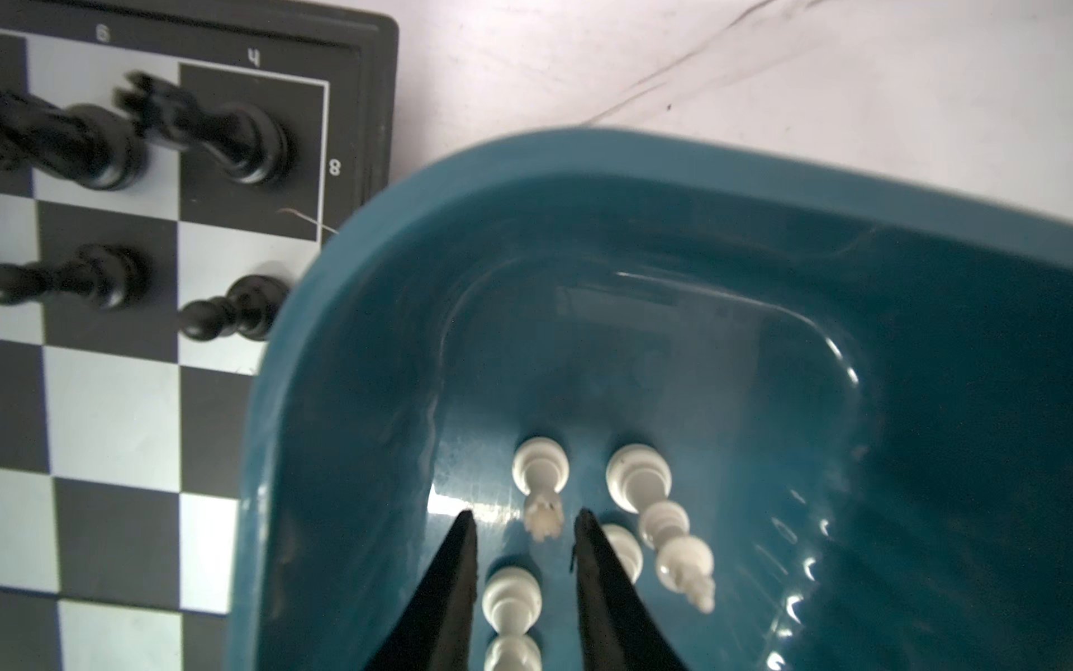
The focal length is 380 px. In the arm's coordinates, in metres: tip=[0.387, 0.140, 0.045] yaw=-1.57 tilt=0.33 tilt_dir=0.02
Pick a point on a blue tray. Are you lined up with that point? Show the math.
Blue tray: at (813, 327)
Spot straight below the gripper: (518, 497)
Offset right in the picture ≈ 0.090 m
Offset up in the picture ≈ 0.045 m
Picture right, in the arm's axes = (cos(yaw), sin(yaw)) = (cos(-1.57), sin(-1.57)) = (0.001, -1.000)
Picture up, in the arm's axes = (-sin(yaw), cos(yaw)) = (1.000, 0.001)
Move = offset right × picture right + offset up × picture up = 0.090 × (0.001, -1.000) + 0.045 × (1.000, 0.001) = (0.045, -0.090) m
Goal = tip + move = (0.387, 0.140) + (0.045, -0.090) = (0.432, 0.050) m
Distance to move = √(0.045² + (-0.090)²) = 0.101 m
Lined up (within 0.02 m)? 0.101 ≥ 0.02, so no
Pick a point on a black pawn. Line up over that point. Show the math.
Black pawn: at (240, 313)
Spot straight below the gripper: (518, 497)
Offset right in the picture ≈ -0.062 m
Offset up in the picture ≈ 0.052 m
Picture right, in the arm's axes = (cos(yaw), sin(yaw)) = (cos(-1.57), sin(-1.57)) = (0.001, -1.000)
Picture up, in the arm's axes = (-sin(yaw), cos(yaw)) = (1.000, 0.001)
Move = offset right × picture right + offset up × picture up = -0.062 × (0.001, -1.000) + 0.052 × (1.000, 0.001) = (0.052, 0.062) m
Goal = tip + move = (0.387, 0.140) + (0.052, 0.062) = (0.439, 0.202) m
Distance to move = √(0.052² + 0.062²) = 0.081 m
Lined up already (within 0.02 m)? 0.081 ≥ 0.02, so no
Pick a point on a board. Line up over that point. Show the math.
Board: at (120, 399)
Spot straight below the gripper: (518, 497)
Offset right in the picture ≈ -0.108 m
Offset up in the picture ≈ 0.028 m
Picture right, in the arm's axes = (cos(yaw), sin(yaw)) = (cos(-1.57), sin(-1.57)) = (0.001, -1.000)
Picture up, in the arm's axes = (-sin(yaw), cos(yaw)) = (1.000, 0.001)
Move = offset right × picture right + offset up × picture up = -0.108 × (0.001, -1.000) + 0.028 × (1.000, 0.001) = (0.028, 0.108) m
Goal = tip + move = (0.387, 0.140) + (0.028, 0.108) = (0.415, 0.248) m
Distance to move = √(0.028² + 0.108²) = 0.112 m
Lined up already (within 0.02 m)? 0.112 ≥ 0.02, so no
